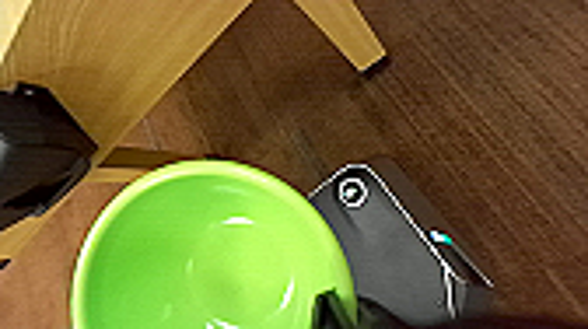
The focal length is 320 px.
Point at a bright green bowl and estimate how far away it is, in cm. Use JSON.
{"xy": [211, 253], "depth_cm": 16.6}
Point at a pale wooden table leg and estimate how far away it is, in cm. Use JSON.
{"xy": [334, 15], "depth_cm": 61.3}
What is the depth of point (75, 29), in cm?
24.3
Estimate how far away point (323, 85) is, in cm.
96.0
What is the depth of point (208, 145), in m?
1.23
